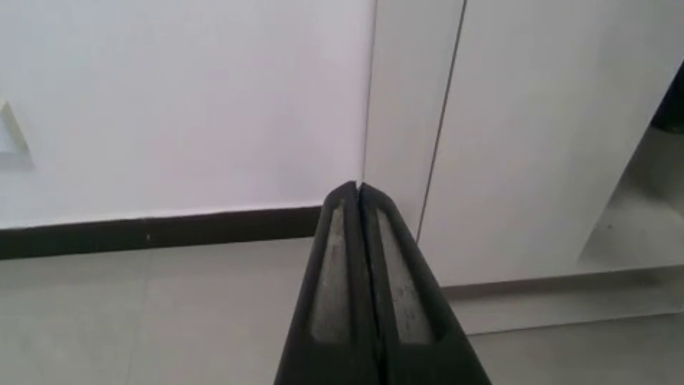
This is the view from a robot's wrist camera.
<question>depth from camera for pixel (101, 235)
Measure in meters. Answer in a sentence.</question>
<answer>Pixel (101, 235) appears at a camera distance of 0.743 m.</answer>
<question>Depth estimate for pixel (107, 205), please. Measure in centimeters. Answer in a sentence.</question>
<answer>Pixel (107, 205) is at a depth of 72.7 cm.</answer>
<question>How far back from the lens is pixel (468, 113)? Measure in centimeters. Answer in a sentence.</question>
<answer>The camera sees pixel (468, 113) at a depth of 46.3 cm.</answer>
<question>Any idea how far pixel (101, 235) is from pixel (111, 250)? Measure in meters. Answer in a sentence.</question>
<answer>distance from pixel (101, 235) to pixel (111, 250) is roughly 0.032 m</answer>
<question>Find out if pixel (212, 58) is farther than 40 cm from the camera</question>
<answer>yes</answer>
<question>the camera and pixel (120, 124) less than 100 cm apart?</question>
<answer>yes</answer>
